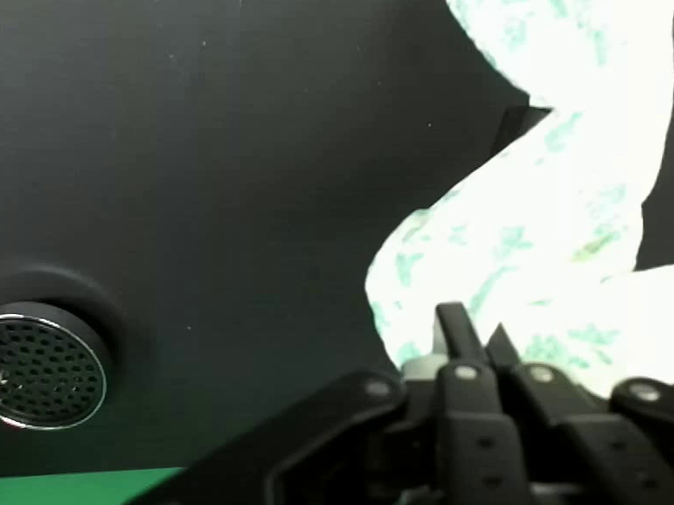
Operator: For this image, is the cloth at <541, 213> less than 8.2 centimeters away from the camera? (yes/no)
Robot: No.
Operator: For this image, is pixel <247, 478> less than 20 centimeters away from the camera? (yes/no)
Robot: Yes.
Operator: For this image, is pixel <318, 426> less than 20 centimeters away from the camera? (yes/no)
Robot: Yes.
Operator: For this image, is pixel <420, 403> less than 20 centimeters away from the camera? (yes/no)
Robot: Yes.
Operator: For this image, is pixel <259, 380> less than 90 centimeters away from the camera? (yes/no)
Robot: Yes.
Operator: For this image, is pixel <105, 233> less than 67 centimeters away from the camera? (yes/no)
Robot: Yes.
